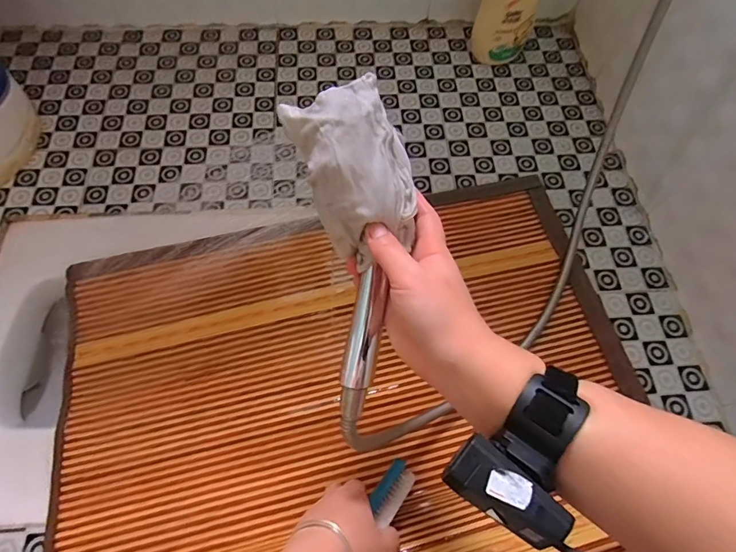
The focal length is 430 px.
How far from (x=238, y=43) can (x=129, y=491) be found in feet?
2.552

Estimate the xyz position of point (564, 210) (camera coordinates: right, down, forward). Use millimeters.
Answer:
(319, -107, 700)

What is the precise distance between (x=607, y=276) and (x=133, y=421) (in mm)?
694

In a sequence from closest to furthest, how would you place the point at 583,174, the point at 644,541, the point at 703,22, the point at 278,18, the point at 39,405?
the point at 644,541 < the point at 703,22 < the point at 39,405 < the point at 583,174 < the point at 278,18

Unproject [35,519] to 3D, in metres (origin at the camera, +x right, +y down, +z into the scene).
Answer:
(-0.377, 0.276, 0.489)

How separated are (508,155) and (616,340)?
0.349m

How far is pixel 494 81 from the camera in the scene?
0.830 m

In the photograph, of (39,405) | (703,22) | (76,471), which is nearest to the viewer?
(76,471)

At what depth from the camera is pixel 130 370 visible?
0.578 metres

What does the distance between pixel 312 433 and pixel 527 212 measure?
0.469 meters

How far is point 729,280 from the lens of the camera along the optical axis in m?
0.553

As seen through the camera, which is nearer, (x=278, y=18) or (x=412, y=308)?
(x=412, y=308)

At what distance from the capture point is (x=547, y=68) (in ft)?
2.813

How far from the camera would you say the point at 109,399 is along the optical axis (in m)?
0.561

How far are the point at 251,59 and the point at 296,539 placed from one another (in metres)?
0.801

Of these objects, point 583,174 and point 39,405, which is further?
point 583,174

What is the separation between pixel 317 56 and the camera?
2.737ft

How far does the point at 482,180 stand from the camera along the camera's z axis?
0.721m

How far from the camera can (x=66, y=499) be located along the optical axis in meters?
0.497

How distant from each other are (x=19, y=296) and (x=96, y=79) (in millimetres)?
425

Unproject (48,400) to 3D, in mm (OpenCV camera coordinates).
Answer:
(-485, 189, 655)

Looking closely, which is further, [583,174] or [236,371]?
[583,174]

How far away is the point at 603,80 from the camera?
81.3 centimetres
